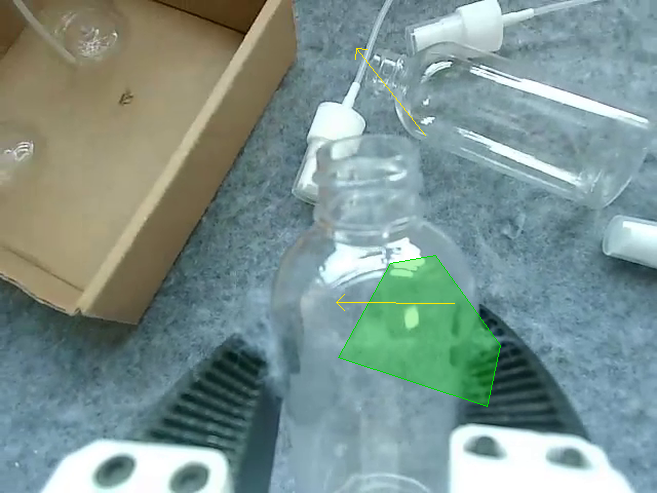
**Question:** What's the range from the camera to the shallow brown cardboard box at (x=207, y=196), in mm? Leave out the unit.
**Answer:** 207

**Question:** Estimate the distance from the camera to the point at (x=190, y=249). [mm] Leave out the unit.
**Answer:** 211

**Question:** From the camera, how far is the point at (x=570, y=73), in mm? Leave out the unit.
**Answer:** 219

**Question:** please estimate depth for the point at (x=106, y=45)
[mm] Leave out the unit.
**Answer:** 248

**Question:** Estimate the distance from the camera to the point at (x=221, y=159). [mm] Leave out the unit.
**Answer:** 205

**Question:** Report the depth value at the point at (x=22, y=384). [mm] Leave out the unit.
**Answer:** 202

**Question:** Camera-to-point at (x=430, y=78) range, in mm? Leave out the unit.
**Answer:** 224

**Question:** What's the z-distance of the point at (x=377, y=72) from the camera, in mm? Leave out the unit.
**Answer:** 230

